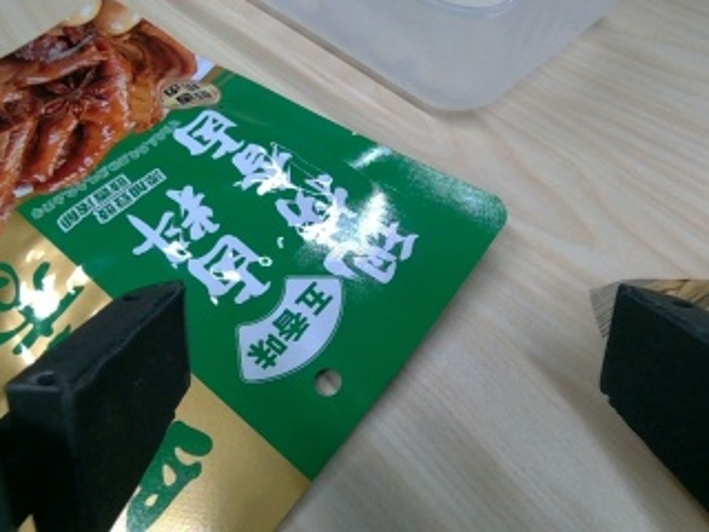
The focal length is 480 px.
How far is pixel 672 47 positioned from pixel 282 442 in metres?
0.248

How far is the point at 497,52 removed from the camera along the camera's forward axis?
169mm

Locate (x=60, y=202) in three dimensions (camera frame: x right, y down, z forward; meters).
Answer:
(-0.100, -0.022, 0.161)

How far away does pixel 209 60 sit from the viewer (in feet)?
0.708

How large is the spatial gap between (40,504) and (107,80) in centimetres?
18.4

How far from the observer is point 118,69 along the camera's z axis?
201 mm

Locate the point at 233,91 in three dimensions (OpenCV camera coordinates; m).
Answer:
(-0.050, -0.072, 0.199)

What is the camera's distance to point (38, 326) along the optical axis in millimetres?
142

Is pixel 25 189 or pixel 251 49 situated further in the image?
pixel 251 49

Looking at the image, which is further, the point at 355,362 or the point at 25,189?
the point at 25,189

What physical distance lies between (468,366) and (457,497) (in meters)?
0.037

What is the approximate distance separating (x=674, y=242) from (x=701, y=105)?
8.0 centimetres

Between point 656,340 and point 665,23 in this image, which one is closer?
point 656,340

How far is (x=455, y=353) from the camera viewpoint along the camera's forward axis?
14.7cm

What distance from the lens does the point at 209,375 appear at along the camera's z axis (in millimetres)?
136

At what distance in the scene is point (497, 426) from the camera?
135 millimetres

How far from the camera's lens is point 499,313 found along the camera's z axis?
0.507 ft

